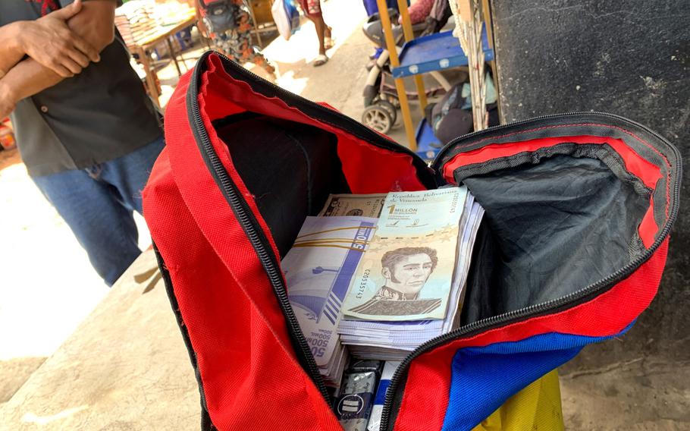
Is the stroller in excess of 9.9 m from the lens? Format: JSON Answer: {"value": false}
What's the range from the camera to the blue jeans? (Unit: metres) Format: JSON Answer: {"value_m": 2.21}
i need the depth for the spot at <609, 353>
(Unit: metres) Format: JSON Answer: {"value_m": 1.85}
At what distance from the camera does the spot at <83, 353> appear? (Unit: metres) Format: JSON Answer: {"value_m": 2.07}
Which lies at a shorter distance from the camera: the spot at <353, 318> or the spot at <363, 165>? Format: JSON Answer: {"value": "spot at <353, 318>"}
